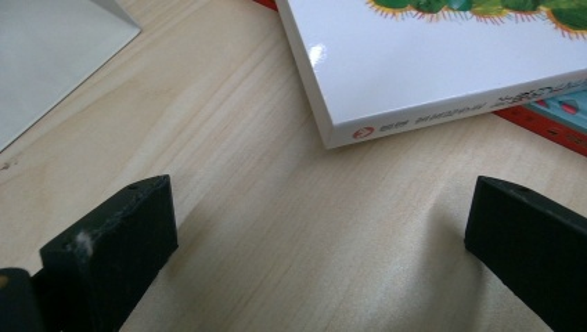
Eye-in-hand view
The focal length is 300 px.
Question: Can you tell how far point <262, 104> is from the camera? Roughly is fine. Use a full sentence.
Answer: Measured from the camera, point <262, 104> is 0.12 m away.

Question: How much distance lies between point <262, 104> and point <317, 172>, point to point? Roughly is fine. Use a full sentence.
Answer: Measured in 3D, the distance from point <262, 104> to point <317, 172> is 0.03 m.

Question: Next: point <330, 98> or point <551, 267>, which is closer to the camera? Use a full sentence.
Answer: From the camera's viewpoint, the closer of point <330, 98> and point <551, 267> is point <551, 267>.

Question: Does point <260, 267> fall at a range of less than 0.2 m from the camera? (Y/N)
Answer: Y

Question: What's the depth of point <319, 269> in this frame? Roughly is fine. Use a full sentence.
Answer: Point <319, 269> sits 0.09 m from the camera.

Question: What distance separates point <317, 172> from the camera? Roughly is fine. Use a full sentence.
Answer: The camera sees point <317, 172> at a depth of 0.11 m.

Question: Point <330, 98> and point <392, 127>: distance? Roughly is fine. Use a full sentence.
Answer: The vector from point <330, 98> to point <392, 127> has a length of 0.02 m.

